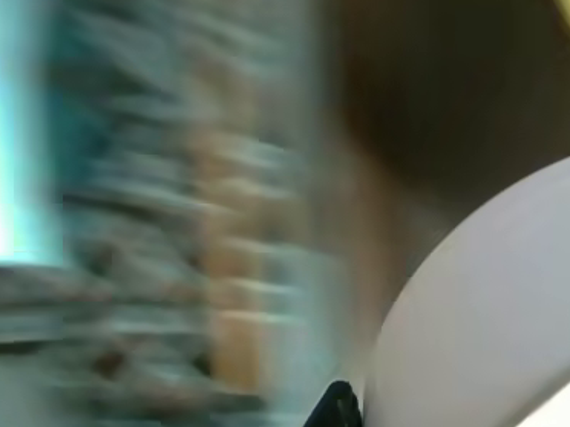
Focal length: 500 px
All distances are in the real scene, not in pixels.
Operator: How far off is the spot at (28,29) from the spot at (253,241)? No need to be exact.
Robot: 15 centimetres
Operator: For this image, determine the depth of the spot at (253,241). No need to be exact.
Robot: 26 centimetres
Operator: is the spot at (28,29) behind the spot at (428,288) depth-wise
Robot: yes
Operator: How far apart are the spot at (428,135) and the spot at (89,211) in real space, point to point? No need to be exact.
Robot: 18 centimetres
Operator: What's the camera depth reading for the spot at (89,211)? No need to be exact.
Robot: 27 centimetres
